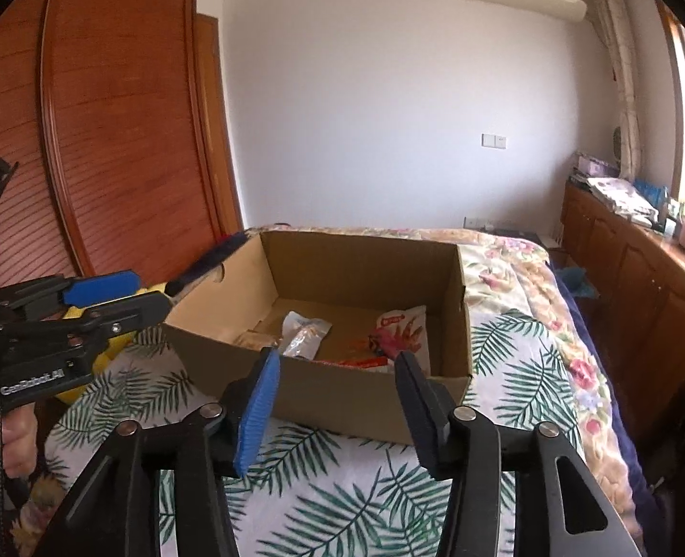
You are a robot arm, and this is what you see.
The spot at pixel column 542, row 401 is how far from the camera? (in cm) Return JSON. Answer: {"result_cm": 28.1}
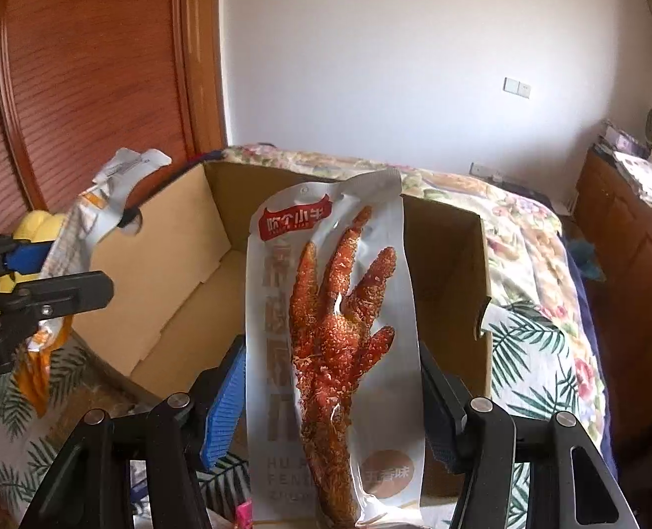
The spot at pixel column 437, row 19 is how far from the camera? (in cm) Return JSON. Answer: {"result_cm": 121.3}
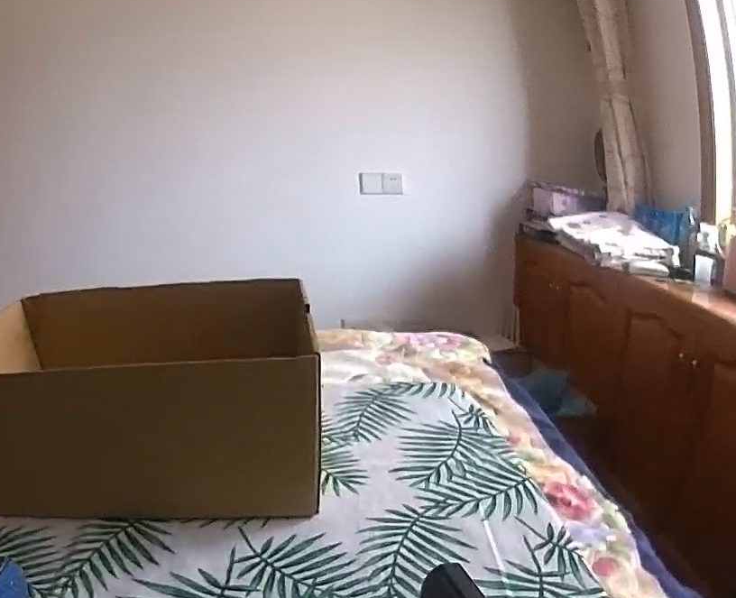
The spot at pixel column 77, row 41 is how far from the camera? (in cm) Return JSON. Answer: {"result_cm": 186.0}
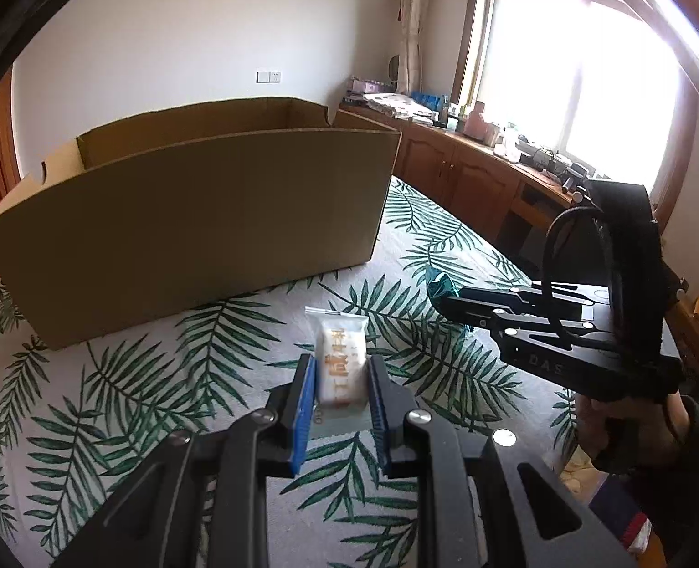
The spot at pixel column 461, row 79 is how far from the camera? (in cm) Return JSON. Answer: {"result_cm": 135.3}
